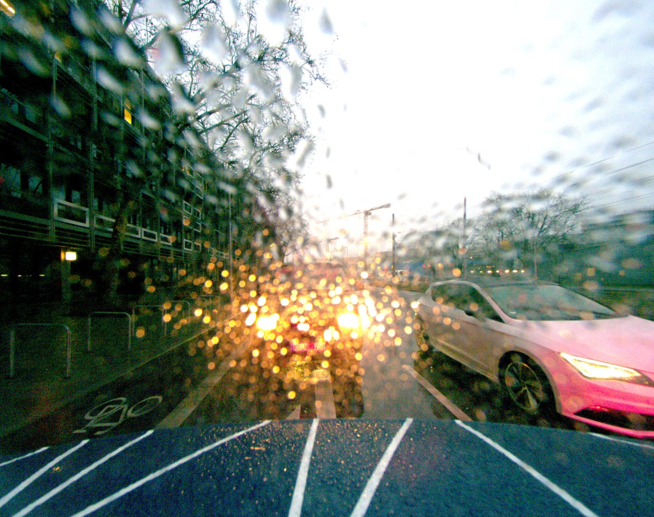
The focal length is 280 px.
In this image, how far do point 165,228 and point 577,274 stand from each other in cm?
5861

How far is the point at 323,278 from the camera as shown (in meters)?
5.86

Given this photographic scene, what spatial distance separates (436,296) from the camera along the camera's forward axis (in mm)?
5158

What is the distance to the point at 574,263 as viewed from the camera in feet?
150

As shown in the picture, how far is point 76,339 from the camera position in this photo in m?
7.17

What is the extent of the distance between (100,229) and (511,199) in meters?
81.5

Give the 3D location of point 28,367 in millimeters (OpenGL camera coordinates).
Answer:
(-5699, -2077, -4906)

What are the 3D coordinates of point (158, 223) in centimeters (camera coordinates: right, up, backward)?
(-1433, 287, -2327)

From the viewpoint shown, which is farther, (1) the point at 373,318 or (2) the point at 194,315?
(2) the point at 194,315

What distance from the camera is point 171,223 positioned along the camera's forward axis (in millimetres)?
25780

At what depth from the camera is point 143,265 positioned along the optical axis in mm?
22735

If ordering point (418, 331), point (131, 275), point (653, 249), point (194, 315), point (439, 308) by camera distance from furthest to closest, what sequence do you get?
1. point (653, 249)
2. point (131, 275)
3. point (194, 315)
4. point (418, 331)
5. point (439, 308)

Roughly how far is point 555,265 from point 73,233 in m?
64.0

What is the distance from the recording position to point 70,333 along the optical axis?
7.80 m

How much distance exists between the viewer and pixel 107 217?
19.2 m

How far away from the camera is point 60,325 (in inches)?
358

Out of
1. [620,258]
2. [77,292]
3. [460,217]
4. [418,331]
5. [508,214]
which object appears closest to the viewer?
[418,331]

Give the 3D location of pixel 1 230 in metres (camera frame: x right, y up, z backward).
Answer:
(-13.35, 1.11, -10.98)

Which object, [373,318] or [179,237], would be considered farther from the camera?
[179,237]

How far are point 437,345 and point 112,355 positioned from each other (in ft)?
22.4

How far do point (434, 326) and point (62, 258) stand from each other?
20.1m

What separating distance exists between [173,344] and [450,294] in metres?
6.78
